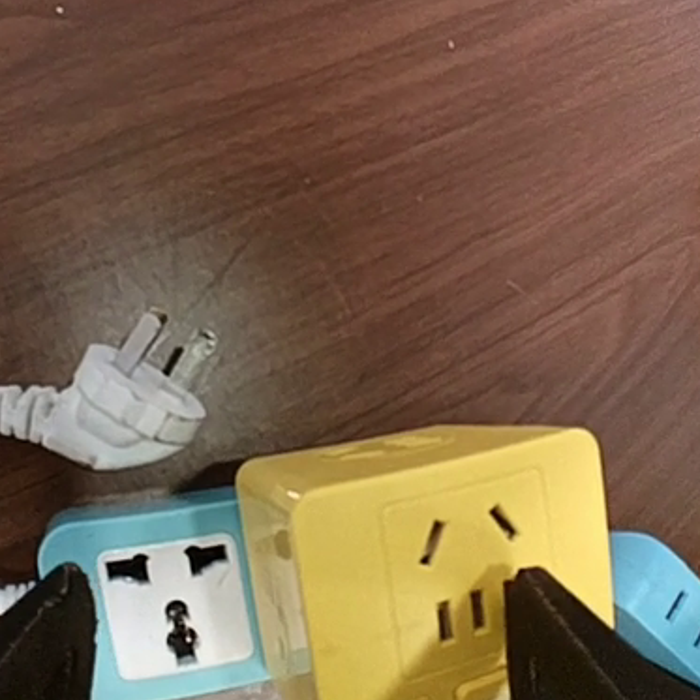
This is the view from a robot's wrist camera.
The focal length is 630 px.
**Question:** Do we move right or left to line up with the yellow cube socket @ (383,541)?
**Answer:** right

